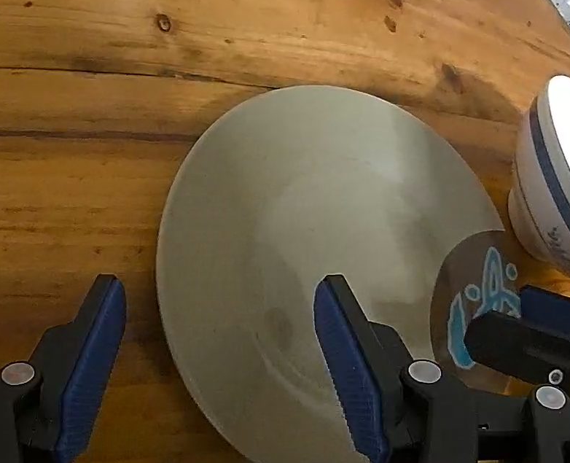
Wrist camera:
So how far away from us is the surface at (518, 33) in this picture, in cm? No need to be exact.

34

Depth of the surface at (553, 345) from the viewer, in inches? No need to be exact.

5

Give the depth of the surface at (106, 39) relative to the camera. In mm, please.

164

